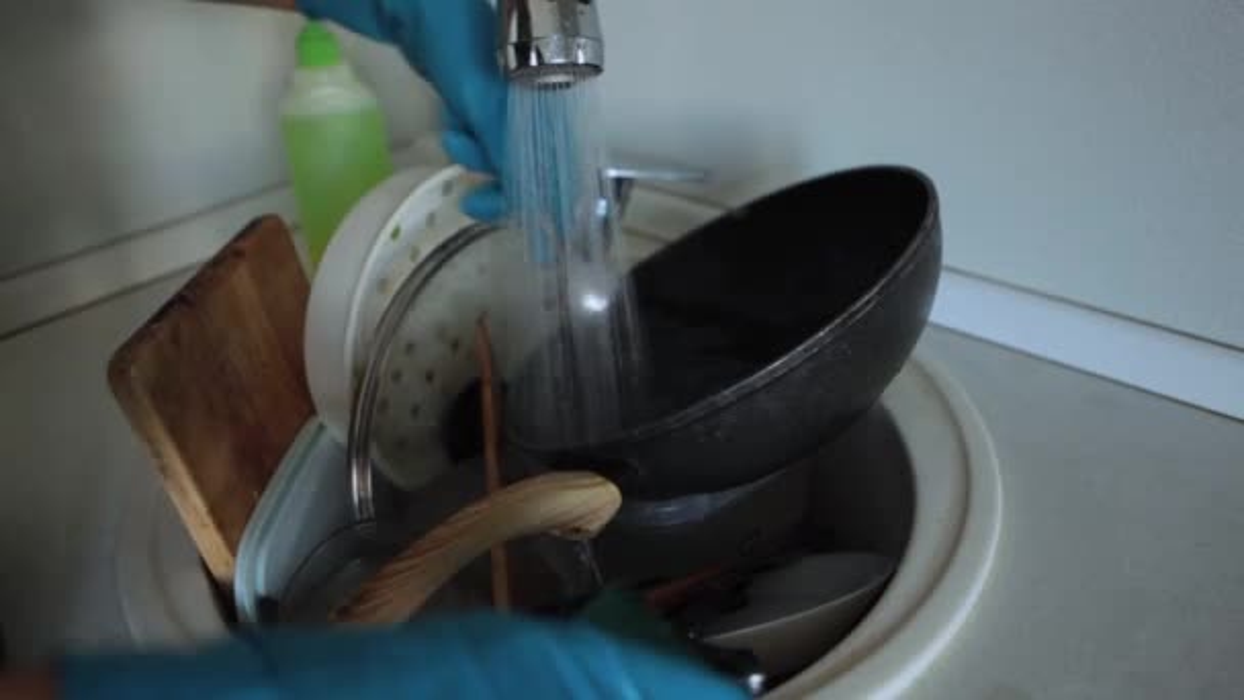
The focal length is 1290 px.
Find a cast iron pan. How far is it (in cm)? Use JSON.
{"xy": [774, 330], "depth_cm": 88.5}
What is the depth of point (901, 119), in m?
0.889
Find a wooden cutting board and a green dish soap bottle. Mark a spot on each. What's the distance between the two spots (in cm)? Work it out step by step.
Wooden cutting board: at (224, 385), depth ≈ 72.3 cm
Green dish soap bottle: at (330, 138), depth ≈ 94.6 cm
Gap in the image plane ≈ 17.5 cm
Depth gap = 94.6 - 72.3 = 22.3 cm
Distance = √(gap in the image plane² + depth gap²) = √(17.5² + 22.3²) = 28.3 cm
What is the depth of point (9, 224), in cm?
96.8
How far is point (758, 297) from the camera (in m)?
0.896
